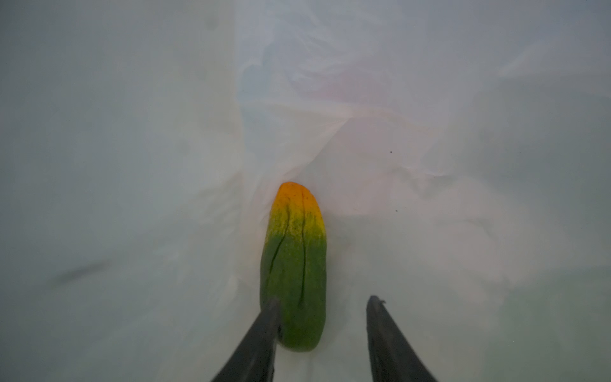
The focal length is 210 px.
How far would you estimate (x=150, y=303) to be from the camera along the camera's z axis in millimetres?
199

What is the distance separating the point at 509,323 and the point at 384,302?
0.083m

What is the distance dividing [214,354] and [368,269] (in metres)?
0.138

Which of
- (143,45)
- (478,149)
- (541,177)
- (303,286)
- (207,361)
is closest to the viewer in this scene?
(303,286)

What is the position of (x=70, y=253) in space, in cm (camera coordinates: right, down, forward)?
(-29.4, 7.5, 24.9)

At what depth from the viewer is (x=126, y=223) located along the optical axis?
0.259m

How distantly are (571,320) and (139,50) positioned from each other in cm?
59.3

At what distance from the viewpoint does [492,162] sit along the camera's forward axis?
0.225 m

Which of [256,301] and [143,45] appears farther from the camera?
[143,45]

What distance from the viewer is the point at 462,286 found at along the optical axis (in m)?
0.166

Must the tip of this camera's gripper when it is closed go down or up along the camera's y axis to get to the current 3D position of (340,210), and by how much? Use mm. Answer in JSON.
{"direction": "up", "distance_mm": 25}

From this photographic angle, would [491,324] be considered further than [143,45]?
No

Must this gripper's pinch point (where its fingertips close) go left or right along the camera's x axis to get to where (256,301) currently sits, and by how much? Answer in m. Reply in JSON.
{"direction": "left", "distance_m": 0.057}

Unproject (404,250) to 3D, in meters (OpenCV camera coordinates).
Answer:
(0.072, 0.054, 0.188)

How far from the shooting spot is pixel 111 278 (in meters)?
0.221

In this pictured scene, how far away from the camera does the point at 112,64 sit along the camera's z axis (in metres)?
0.336

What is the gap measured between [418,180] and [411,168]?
0.016 m

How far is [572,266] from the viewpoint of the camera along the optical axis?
0.161 meters

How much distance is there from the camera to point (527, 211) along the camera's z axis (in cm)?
19.0

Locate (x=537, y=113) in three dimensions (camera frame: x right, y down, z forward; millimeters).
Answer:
(258, -81, 255)

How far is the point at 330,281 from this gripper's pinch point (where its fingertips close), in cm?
9.4

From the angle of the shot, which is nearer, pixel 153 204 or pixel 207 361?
pixel 207 361

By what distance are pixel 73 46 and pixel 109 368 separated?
0.404m

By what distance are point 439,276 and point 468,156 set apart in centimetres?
13.4

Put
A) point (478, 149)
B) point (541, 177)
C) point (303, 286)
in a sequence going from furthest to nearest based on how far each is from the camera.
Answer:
1. point (478, 149)
2. point (541, 177)
3. point (303, 286)

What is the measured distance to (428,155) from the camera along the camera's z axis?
0.244m

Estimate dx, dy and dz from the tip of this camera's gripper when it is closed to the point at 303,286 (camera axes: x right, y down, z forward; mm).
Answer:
(-12, 13, 46)
